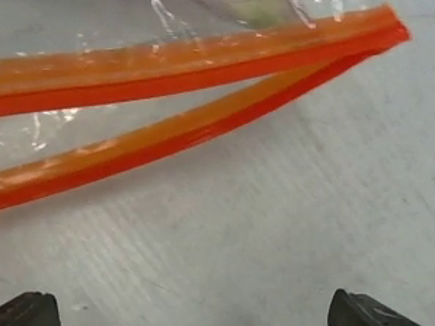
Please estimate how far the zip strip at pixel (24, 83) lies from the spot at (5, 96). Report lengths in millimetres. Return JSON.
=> {"estimate_mm": 5}
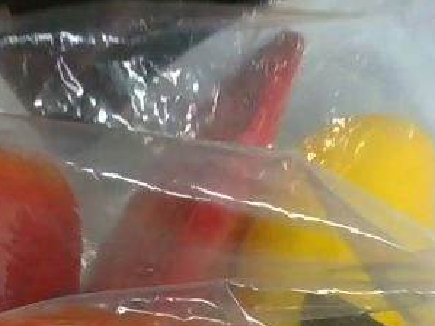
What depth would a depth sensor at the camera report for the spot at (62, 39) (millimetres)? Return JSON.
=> {"estimate_mm": 160}
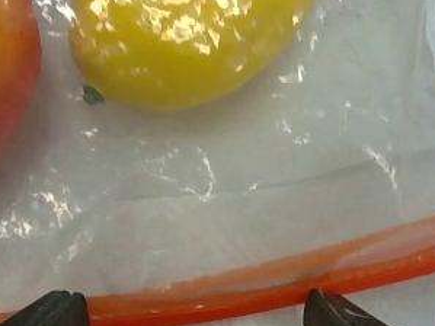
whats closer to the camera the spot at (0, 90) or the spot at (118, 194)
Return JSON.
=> {"estimate": "spot at (0, 90)"}
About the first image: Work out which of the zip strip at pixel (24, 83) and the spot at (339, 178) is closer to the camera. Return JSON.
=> {"estimate": "zip strip at pixel (24, 83)"}
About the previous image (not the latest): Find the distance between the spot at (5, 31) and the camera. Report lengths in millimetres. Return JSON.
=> {"estimate_mm": 151}
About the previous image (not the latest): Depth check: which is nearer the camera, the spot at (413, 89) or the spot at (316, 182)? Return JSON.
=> {"estimate": "spot at (316, 182)"}
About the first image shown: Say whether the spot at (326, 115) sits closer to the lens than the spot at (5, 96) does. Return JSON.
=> {"estimate": false}
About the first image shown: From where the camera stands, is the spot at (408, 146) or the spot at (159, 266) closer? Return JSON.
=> {"estimate": "spot at (159, 266)"}
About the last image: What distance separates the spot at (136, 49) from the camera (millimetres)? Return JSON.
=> {"estimate_mm": 151}
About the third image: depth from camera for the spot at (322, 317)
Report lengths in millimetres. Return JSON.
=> {"estimate_mm": 135}
